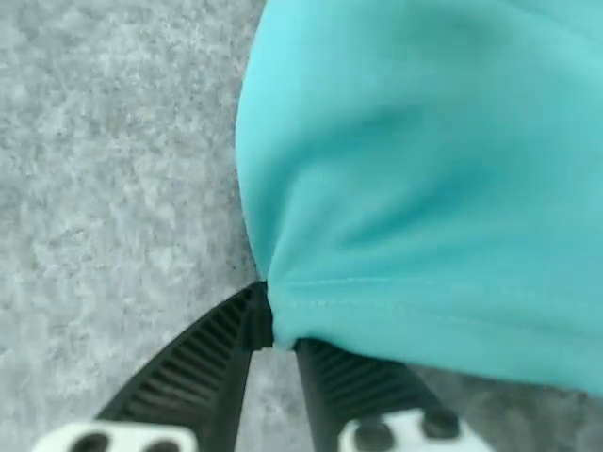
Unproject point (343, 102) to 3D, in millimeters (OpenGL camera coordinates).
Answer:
(11, 32, -109)

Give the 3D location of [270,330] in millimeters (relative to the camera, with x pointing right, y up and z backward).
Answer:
(-8, -28, -116)

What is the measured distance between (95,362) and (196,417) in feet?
0.21

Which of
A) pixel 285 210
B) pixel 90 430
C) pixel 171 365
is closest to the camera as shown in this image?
pixel 90 430

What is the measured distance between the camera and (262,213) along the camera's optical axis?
115mm

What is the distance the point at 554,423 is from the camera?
0.441 ft

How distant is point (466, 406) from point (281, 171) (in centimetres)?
9.3

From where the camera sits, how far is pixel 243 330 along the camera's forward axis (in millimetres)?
108

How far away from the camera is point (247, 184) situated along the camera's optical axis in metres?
0.11

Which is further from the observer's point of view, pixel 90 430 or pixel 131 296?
pixel 131 296

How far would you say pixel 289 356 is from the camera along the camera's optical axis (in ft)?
0.42

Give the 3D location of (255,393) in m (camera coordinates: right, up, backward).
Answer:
(-0.014, -0.051, -0.131)

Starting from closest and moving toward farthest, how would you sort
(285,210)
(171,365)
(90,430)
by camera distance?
(90,430), (171,365), (285,210)

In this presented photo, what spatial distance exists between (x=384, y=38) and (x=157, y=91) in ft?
0.20

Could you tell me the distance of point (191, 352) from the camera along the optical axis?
0.10 m

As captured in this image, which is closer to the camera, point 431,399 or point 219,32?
point 431,399

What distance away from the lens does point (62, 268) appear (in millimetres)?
123

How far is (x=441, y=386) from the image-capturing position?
132mm

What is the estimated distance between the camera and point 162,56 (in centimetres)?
11.2

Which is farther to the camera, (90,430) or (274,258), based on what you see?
(274,258)

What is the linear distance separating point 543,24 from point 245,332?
0.353 ft

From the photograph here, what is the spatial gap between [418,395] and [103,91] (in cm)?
10.7

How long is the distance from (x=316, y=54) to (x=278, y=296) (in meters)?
0.06
